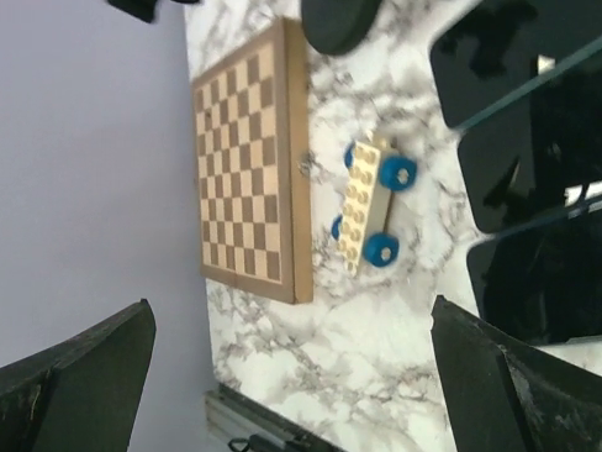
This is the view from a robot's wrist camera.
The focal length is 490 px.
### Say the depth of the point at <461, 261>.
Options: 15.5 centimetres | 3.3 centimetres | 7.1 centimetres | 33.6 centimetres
33.6 centimetres

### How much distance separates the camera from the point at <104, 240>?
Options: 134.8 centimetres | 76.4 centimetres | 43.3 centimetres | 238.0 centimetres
76.4 centimetres

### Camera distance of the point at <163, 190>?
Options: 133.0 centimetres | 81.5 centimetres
81.5 centimetres

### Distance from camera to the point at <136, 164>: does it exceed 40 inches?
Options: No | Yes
No

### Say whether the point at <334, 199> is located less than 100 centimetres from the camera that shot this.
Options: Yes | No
Yes

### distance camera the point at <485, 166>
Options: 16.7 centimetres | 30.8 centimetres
30.8 centimetres

